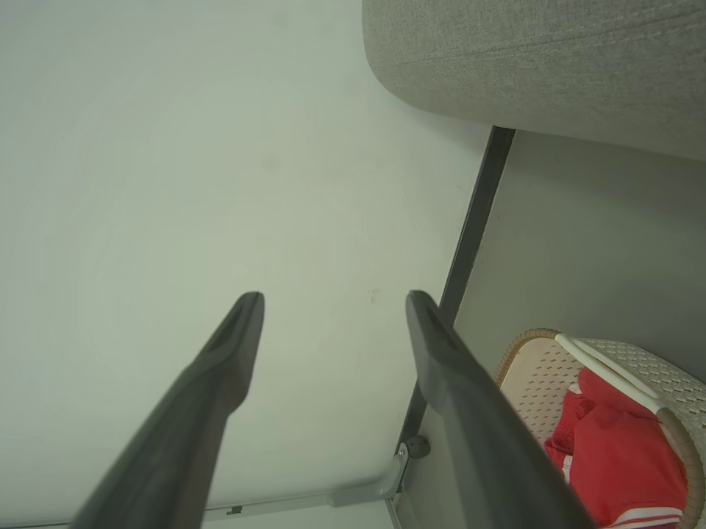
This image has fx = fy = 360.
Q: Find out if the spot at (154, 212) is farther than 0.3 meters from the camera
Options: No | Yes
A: Yes
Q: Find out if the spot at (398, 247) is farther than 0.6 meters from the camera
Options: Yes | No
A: Yes
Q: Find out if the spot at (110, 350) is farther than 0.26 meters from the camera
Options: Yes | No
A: Yes
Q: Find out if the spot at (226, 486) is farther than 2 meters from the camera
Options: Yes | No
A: No
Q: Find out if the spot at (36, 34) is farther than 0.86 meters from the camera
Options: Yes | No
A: No
